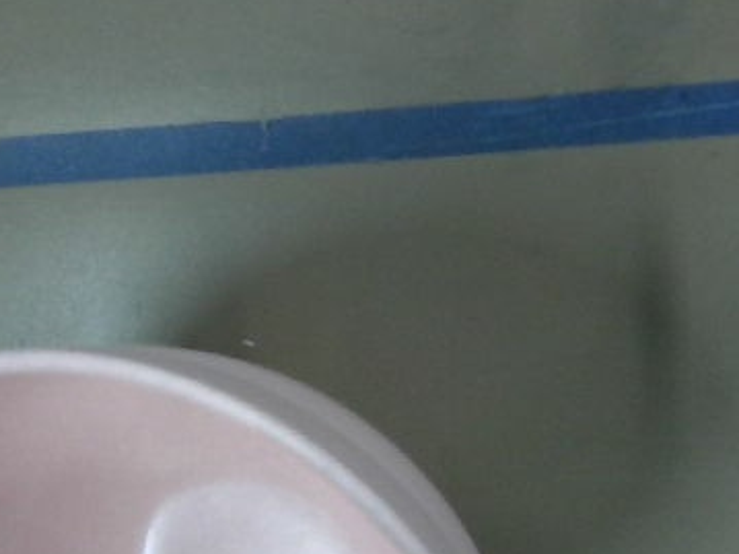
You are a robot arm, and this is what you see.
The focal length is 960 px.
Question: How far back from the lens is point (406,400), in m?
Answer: around 0.194 m

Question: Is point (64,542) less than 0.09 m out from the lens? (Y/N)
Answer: N

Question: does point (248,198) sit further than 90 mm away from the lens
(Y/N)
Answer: Y

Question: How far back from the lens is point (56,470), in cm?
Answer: around 18.3 cm

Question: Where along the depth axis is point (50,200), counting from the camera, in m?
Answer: around 0.202 m

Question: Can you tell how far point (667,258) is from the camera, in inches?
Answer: around 7.2 in

